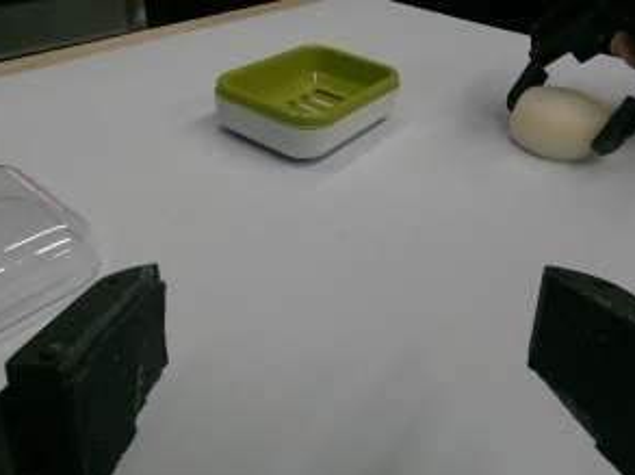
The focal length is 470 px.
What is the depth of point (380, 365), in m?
0.21
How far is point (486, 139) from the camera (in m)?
0.38
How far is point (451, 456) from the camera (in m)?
0.18
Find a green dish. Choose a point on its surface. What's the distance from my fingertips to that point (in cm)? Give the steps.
Where the fingertips would meet: at (348, 291), depth ≈ 11.4 cm
Green dish: at (306, 98), depth ≈ 38.8 cm
Forward = object depth - fingertip depth = 38.8 - 11.4 = 27.4 cm
Right of the fingertips ≈ -1.1 cm
Down from the fingertips ≈ -14.1 cm
Total distance = sqrt(forward^2 + right^2 + down^2) = sqrt(27.4^2 + (-1.1)^2 + (-14.1)^2) = 30.8 cm
